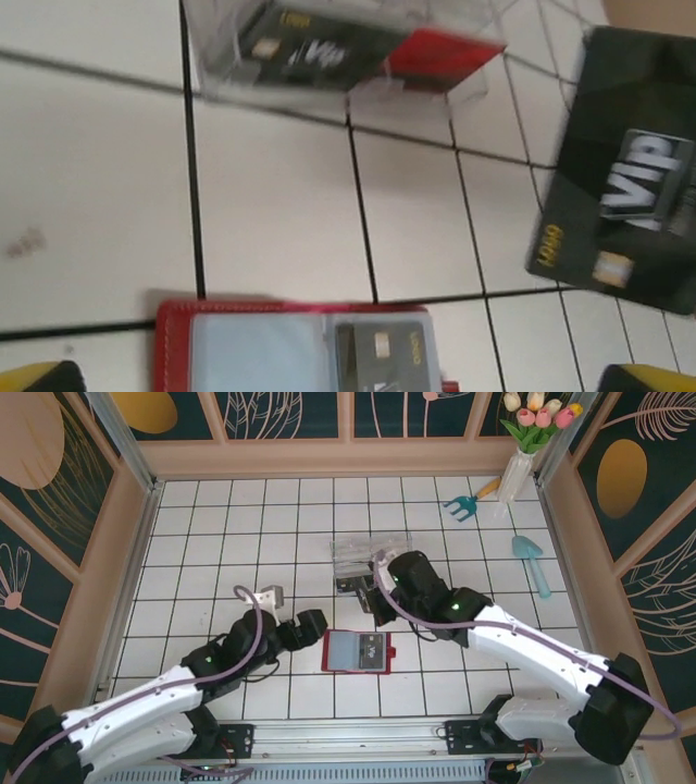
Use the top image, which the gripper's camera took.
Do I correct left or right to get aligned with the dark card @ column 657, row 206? The answer is right.
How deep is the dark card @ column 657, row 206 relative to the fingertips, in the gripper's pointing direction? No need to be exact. 0.08 metres along the approach axis.
